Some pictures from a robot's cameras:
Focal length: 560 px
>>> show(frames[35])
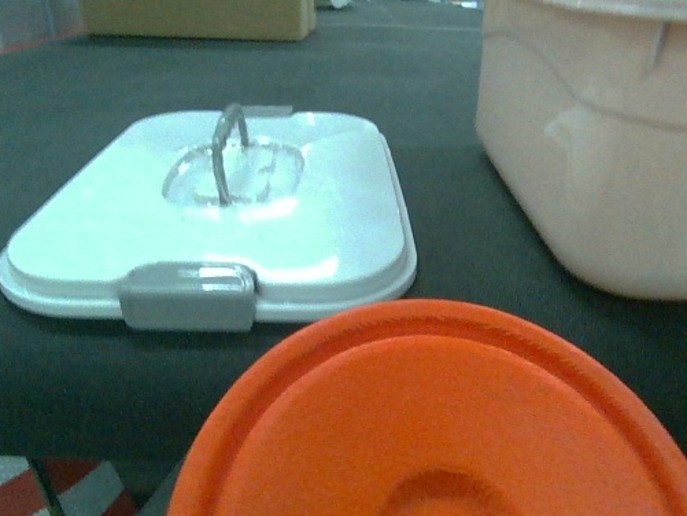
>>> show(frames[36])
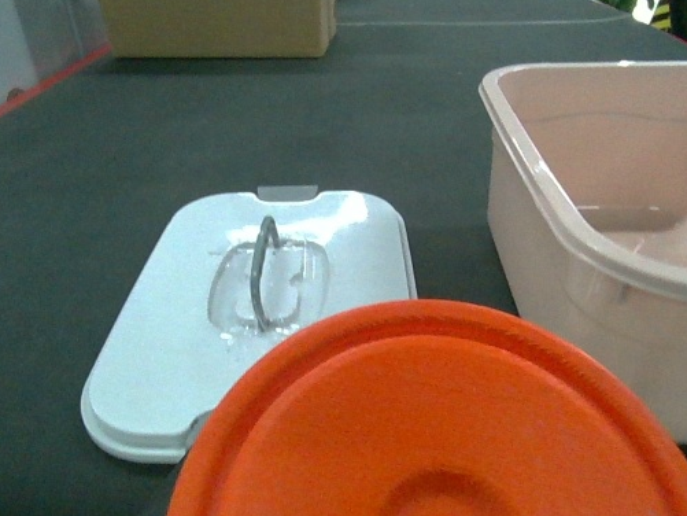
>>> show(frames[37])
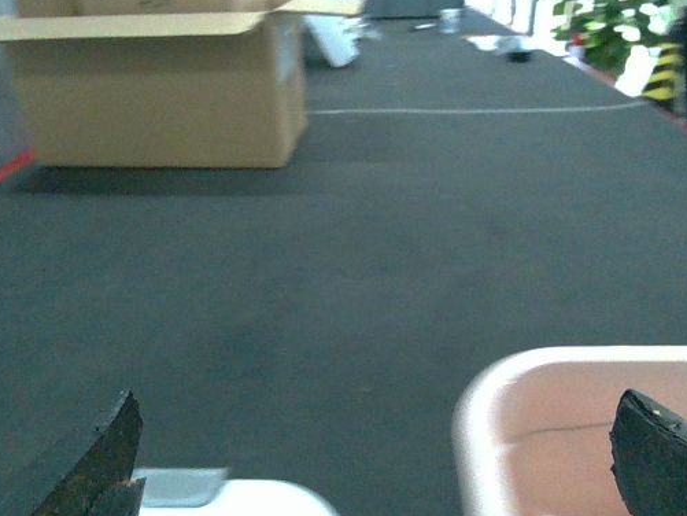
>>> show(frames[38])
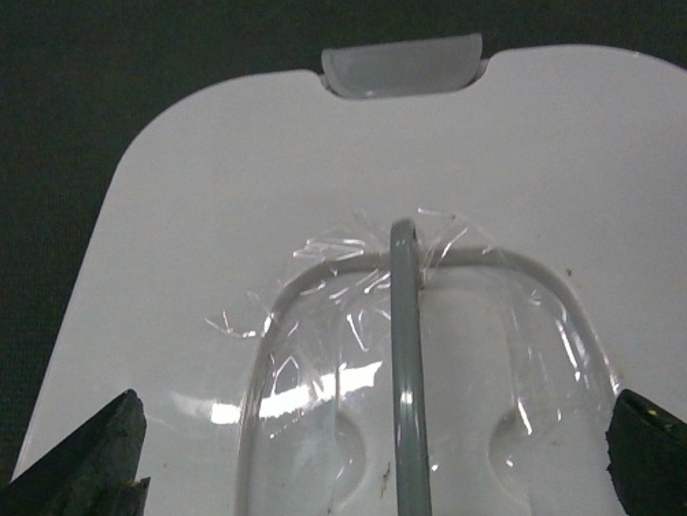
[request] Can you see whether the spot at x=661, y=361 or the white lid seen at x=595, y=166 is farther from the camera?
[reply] I'd go with the white lid seen at x=595, y=166.
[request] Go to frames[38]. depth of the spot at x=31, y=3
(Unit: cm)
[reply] 33.6 centimetres or so.
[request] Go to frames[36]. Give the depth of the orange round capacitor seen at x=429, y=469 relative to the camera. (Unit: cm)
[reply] 7.7 centimetres or so.
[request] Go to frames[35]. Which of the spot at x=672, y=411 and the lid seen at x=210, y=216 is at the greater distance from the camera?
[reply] It's the lid seen at x=210, y=216.
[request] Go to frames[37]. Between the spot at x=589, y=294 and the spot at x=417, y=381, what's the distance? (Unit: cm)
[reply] I'd say 24.1 centimetres.
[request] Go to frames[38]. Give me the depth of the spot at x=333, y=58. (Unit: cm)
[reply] Roughly 24.7 centimetres.
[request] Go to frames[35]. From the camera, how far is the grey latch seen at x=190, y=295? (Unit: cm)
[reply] The depth is 27.9 centimetres.
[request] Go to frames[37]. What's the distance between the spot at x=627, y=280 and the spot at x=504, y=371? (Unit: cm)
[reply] approx 44.5 centimetres
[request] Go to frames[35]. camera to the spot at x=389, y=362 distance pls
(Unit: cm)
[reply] Roughly 7.3 centimetres.
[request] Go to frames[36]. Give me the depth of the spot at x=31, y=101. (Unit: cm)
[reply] It's roughly 97.2 centimetres from the lens.
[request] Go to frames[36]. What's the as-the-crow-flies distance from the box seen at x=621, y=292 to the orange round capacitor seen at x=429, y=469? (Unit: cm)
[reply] Straight line: 21.6 centimetres.
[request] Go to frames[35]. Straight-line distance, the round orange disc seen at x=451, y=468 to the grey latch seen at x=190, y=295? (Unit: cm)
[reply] Approximately 22.6 centimetres.
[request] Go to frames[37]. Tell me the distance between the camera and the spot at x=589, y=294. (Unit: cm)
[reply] 60.9 centimetres.
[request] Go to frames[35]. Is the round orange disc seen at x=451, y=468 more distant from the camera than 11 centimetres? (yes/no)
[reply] no
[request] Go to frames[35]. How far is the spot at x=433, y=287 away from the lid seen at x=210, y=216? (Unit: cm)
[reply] roughly 15.1 centimetres
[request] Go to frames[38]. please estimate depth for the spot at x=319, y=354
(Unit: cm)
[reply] That's 15.7 centimetres.
